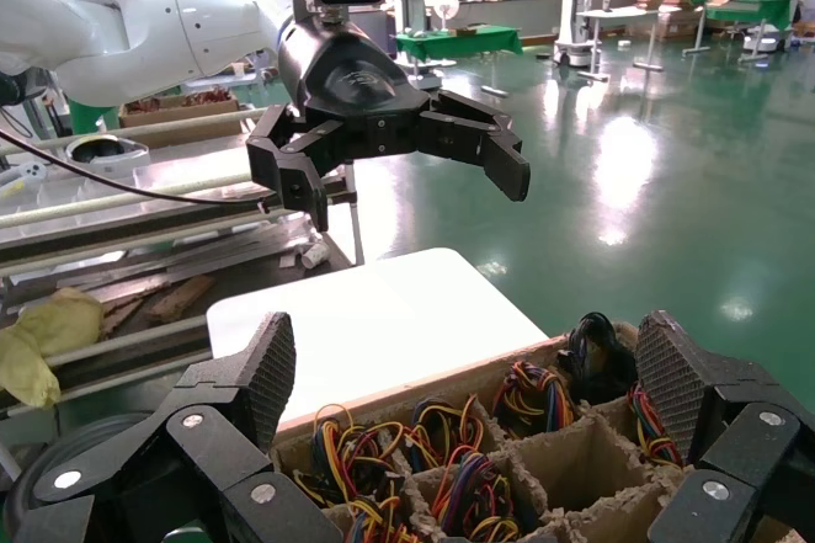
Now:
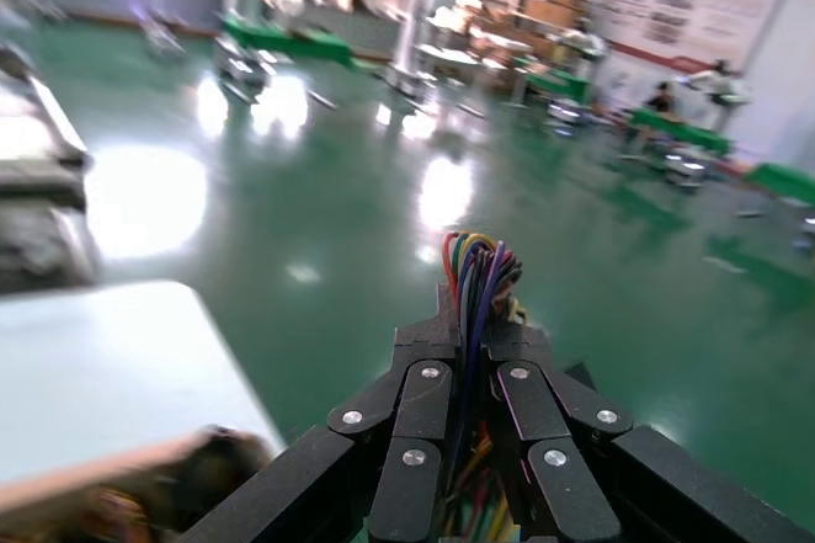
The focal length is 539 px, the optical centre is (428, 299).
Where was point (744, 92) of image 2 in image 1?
out of view
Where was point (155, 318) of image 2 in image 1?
[435, 274]
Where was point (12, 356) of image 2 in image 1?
[336, 313]
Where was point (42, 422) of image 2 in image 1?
[376, 361]
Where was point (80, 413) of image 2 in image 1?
[402, 352]
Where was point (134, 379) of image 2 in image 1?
[435, 324]
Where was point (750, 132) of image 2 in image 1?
out of view
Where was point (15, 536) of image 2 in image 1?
[451, 402]
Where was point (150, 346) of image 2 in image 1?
[439, 297]
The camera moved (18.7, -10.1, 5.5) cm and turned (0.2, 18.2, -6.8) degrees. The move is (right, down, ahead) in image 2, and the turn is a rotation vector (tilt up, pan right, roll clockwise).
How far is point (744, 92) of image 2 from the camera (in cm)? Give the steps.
Same point in image 1: out of view, so can't triangulate
Estimated depth: about 494.1 cm
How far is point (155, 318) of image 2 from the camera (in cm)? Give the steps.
Same point in image 1: (435, 274)
Lens distortion: small
Corrected for the turn = (435, 274) rotated by (-0.2, -18.2, 6.8) degrees = (262, 265)
Disparity in x = 262 - 155 = 107 px
Pixels from centre = 262 - 428 = -166 px
Depth = (focal length * move right - pixels from centre * move ahead) / disparity = (539 * 18.7 - (-166) * 5.5) / 107 = (10079.3 - (-913)) / 107 = 10992.3 / 107 = 102.7 cm
